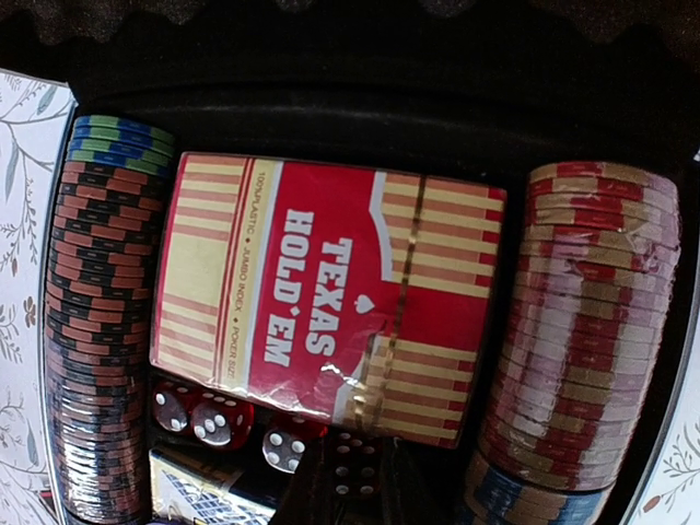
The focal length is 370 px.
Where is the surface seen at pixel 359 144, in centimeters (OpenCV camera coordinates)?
(0.2, -2.8, 8.8)

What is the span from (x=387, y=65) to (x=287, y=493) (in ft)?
0.301

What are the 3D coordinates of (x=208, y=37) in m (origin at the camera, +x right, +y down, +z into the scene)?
(-0.037, -0.057, 0.079)

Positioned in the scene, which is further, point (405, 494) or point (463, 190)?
point (463, 190)

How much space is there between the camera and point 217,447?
10.0 cm

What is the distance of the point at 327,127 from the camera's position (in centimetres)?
8.2

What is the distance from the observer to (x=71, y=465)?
0.288 feet

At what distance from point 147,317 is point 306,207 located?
2.50 inches

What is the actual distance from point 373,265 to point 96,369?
87 millimetres

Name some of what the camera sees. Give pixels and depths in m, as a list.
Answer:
- card pack [328,317]: 0.088 m

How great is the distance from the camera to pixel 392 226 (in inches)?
3.38

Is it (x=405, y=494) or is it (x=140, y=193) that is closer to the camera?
(x=405, y=494)

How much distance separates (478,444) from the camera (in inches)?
3.13

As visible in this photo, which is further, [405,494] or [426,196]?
[426,196]

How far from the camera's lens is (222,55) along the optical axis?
0.080 metres

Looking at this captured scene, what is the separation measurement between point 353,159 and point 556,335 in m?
0.063

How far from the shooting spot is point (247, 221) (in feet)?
0.306

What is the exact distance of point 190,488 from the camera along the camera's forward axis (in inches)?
3.81
